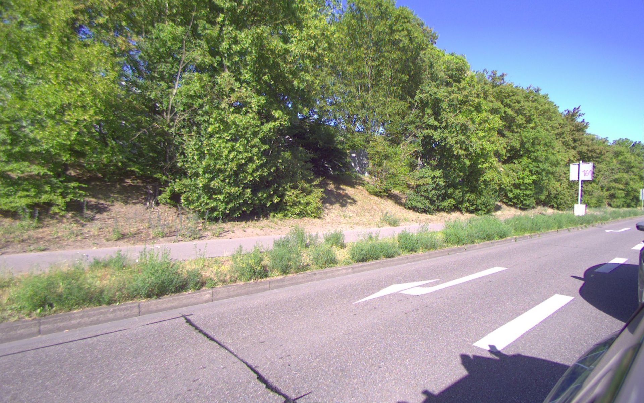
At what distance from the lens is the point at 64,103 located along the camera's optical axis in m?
8.79

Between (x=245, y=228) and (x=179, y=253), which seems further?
(x=245, y=228)

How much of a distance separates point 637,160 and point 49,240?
79.4 meters

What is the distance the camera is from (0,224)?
752 centimetres

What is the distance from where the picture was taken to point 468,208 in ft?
68.8

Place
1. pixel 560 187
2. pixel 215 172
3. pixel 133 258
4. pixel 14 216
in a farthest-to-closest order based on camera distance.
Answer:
pixel 560 187 → pixel 215 172 → pixel 14 216 → pixel 133 258

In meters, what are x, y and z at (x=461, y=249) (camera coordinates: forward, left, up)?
(10.04, -4.35, -1.51)

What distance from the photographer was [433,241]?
924 cm

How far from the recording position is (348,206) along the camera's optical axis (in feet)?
51.3

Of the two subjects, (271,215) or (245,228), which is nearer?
(245,228)

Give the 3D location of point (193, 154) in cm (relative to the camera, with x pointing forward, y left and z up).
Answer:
(990, 370, 122)

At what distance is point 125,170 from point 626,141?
294 feet

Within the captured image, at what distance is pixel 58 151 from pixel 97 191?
1.92 metres

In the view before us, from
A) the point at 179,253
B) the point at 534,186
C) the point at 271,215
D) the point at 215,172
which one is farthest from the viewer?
the point at 534,186

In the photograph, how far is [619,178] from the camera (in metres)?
57.1

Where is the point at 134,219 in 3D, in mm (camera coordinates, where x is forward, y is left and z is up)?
(8836, 4857, -555)

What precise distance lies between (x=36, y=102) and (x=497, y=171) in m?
22.2

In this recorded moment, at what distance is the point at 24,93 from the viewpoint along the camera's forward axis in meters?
8.42

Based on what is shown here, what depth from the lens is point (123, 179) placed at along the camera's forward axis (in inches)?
444

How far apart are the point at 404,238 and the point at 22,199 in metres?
9.39

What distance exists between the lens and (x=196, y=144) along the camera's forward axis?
975 centimetres

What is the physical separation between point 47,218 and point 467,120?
54.7 feet

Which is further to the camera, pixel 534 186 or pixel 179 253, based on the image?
pixel 534 186
